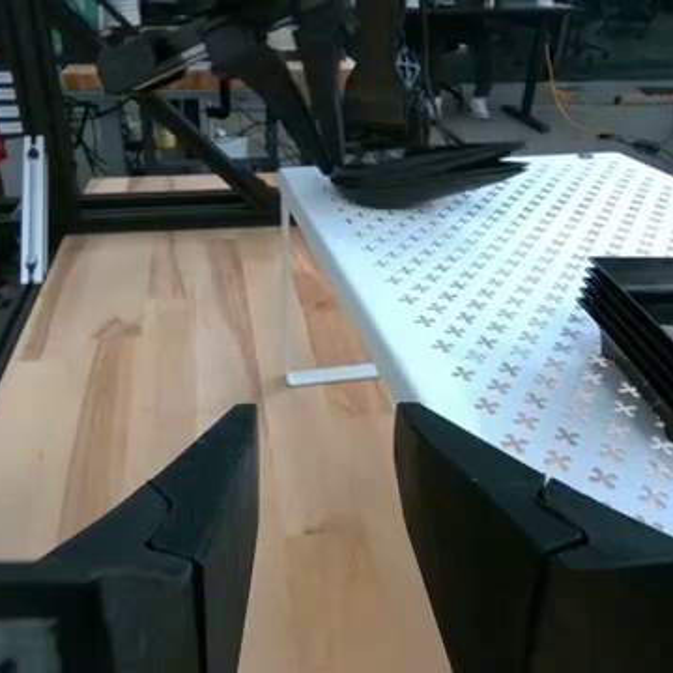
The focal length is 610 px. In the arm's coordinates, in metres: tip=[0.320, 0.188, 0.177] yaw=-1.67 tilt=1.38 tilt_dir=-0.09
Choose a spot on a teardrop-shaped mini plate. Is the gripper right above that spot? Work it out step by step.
Teardrop-shaped mini plate: pixel (427, 171)
Spot straight below the gripper: below the image
Error right in the image ≈ 0.059 m
Error up in the image ≈ 0.213 m
Image right, in the arm's axes = (cos(yaw), sin(yaw)) = (cos(-1.67), sin(-1.67)) = (-0.099, -0.995)
Image up, in the arm's axes = (-sin(yaw), cos(yaw)) = (0.995, -0.099)
Move = error right · image right + error up · image up = 0.059 · (-0.099, -0.995) + 0.213 · (0.995, -0.099) = (0.206, -0.080) m
Goal = tip + move = (0.320, 0.188) + (0.206, -0.080) = (0.526, 0.108) m
Length of the move = √(0.206² + (-0.080)²) = 0.221 m
Lined up (within 0.02 m)? 0.221 ≥ 0.02, so no
